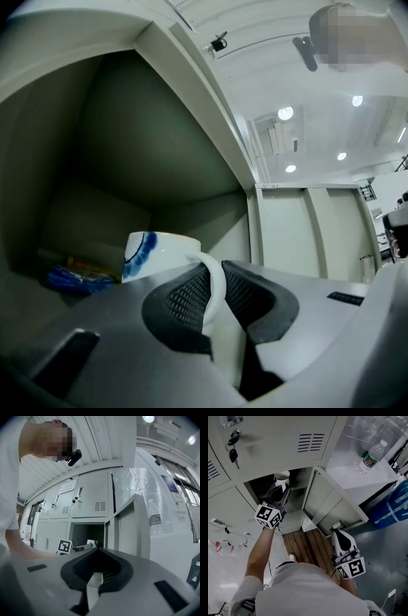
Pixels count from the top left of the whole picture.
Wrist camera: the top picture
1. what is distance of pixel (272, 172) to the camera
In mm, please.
Its depth is about 5256 mm.
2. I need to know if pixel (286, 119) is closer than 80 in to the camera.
nope
